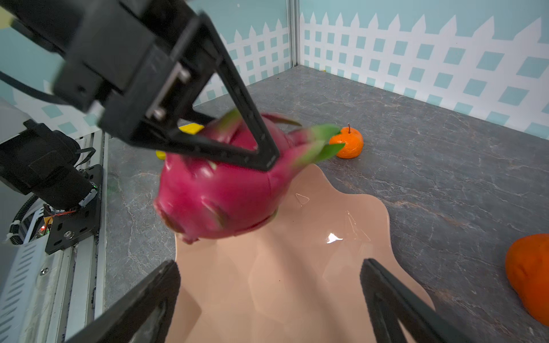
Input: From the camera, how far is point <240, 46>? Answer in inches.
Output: About 27.5 in.
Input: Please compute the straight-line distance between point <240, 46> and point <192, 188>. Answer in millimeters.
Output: About 718 mm.
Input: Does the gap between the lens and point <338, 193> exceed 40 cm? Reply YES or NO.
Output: NO.
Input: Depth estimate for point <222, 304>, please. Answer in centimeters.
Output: About 21.2 cm.
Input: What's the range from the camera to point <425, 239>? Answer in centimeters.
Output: About 24.7 cm.
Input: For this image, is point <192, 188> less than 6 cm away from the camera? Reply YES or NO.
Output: NO.
